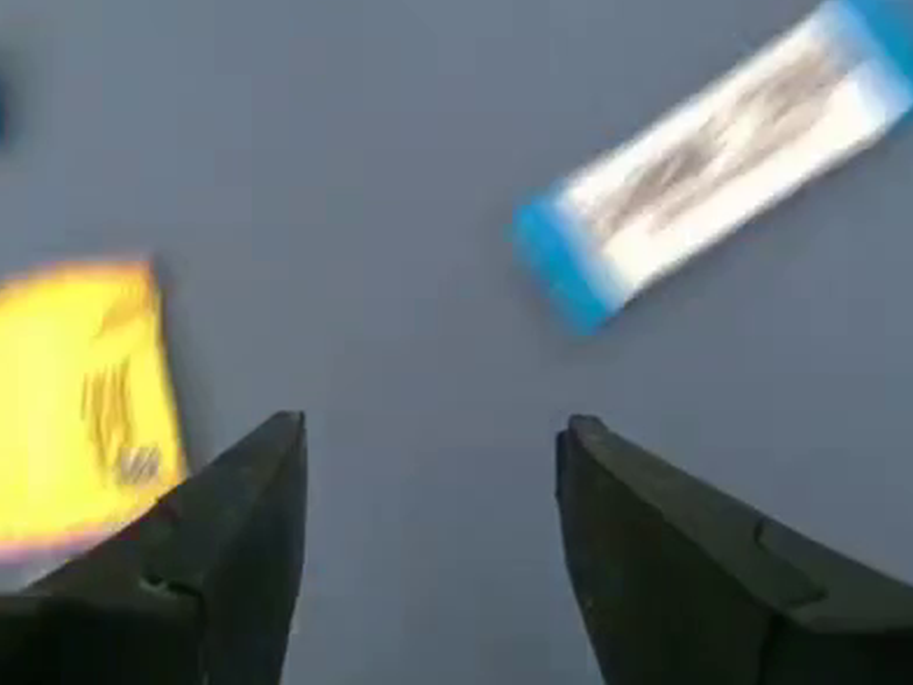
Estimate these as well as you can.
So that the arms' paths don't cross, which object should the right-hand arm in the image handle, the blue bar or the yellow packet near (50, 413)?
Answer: The blue bar
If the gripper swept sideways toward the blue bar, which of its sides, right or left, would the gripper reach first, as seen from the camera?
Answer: Left
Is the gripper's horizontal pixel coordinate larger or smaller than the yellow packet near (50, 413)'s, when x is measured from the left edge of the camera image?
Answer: Larger
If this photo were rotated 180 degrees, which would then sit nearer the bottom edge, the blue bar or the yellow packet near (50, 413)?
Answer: The blue bar
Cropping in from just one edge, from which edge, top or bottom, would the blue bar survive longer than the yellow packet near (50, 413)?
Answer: Bottom
